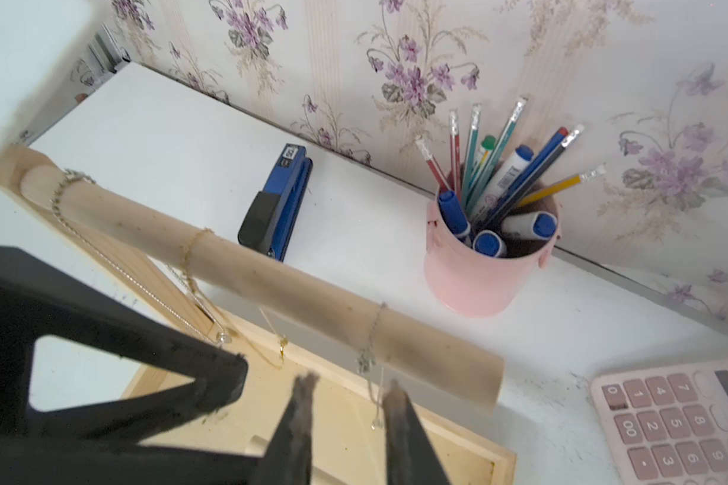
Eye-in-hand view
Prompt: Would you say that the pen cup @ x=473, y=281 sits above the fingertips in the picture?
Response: Yes

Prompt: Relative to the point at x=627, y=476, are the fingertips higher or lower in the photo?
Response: Higher

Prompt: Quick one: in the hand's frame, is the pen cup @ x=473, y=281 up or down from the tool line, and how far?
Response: 12.5 centimetres down

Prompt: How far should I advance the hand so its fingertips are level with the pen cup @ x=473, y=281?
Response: About 19.8 centimetres

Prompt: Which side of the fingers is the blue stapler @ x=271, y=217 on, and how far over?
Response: 7.1 centimetres to the left

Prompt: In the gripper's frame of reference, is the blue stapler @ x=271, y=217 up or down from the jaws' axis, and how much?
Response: 11.7 centimetres down

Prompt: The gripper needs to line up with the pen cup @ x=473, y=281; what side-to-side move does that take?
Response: 10.6 centimetres to the right

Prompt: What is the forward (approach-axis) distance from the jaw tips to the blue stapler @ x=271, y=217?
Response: About 27.8 centimetres

